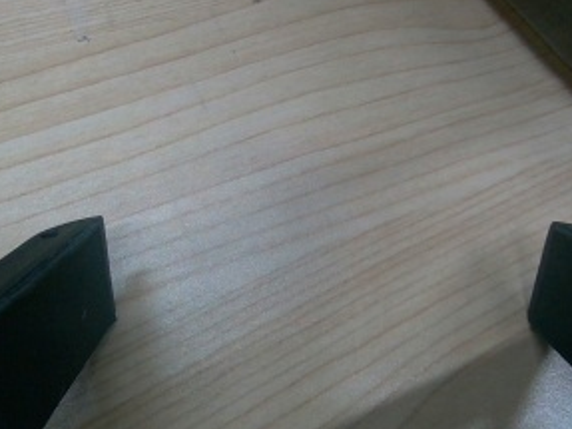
**Give me the depth of the spot at (403, 368). Answer in m. Number only.**
0.095

**what depth is the spot at (64, 182) at
Answer in m. Number only.**
0.113

**Work out how far the spot at (58, 342) is from the camera's viewpoint. Answer in m. Number only.**
0.070

**What's the z-distance of the spot at (94, 320) from the camera? Answer in m. Number only.**
0.080

**Let me know whether the spot at (38, 144) is farther from the camera than 0.07 metres. (yes/no)**
yes

**the camera and the spot at (172, 370) more than 0.2 metres apart? (yes/no)**
no

